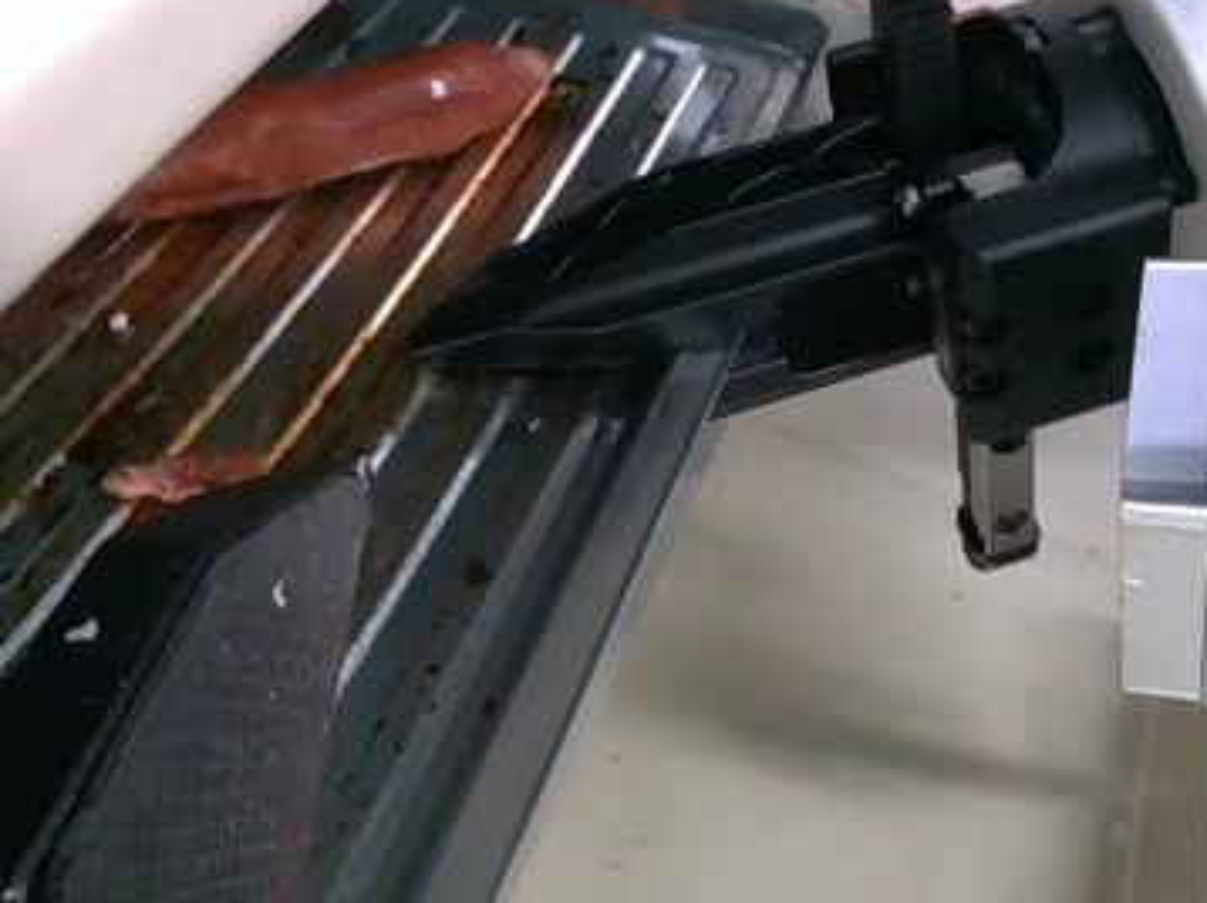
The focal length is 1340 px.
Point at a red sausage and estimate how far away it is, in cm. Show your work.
Position in the image: (278, 139)
Opposite edges: (316, 78), (338, 177)
Size in pixels = √((338 - 316)² + (177 - 78)²) = 101 px
Real size ≈ 1.7 cm
Depth = focal length × real size / size in pixels = 1340 × 1.7 / 101 = 22.6 cm
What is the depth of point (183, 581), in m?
0.074
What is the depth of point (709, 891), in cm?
22.8
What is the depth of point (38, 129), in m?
0.089
